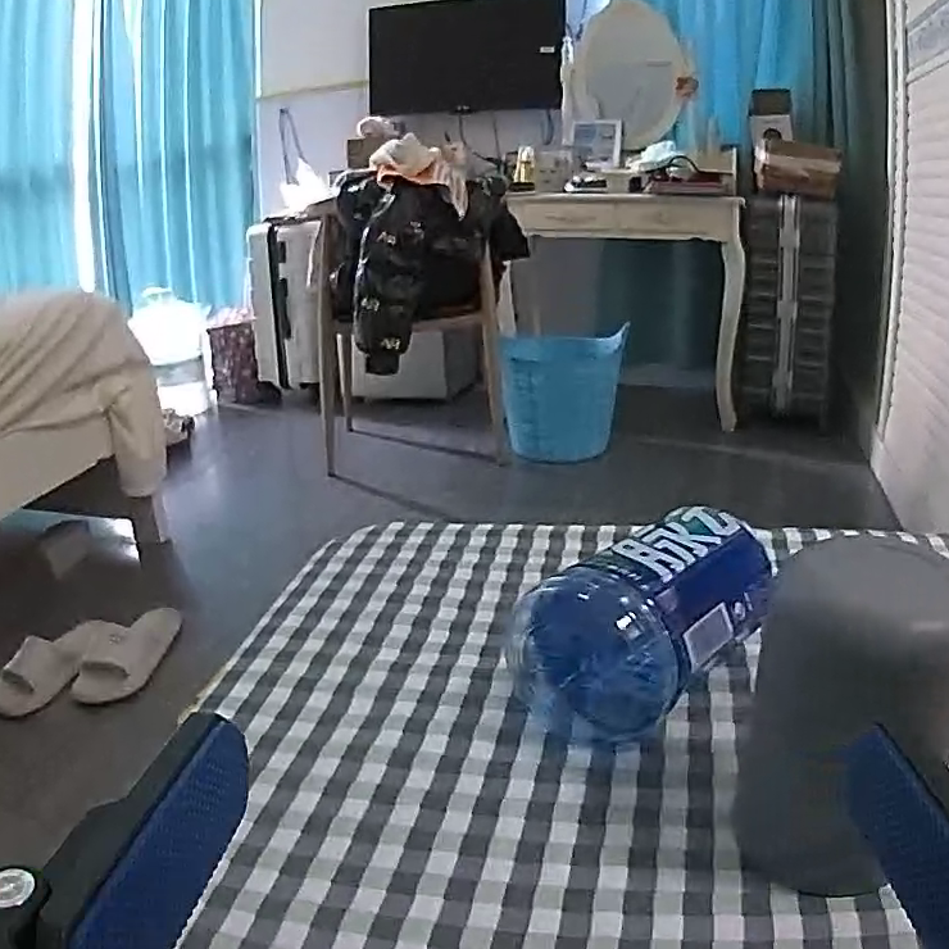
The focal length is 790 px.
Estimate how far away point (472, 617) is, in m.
0.389
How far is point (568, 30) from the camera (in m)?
2.386
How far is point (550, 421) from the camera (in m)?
2.060
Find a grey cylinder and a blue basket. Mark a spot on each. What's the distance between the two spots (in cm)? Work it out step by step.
Grey cylinder: pixel (872, 631), depth ≈ 19.5 cm
Blue basket: pixel (559, 382), depth ≈ 201.5 cm
Offset across the image ≈ 34.7 cm
Depth offset = 201.5 - 19.5 = 182.0 cm
Total distance = √(offset across the image² + depth offset²) = √(34.7² + 182.0²) = 185.3 cm
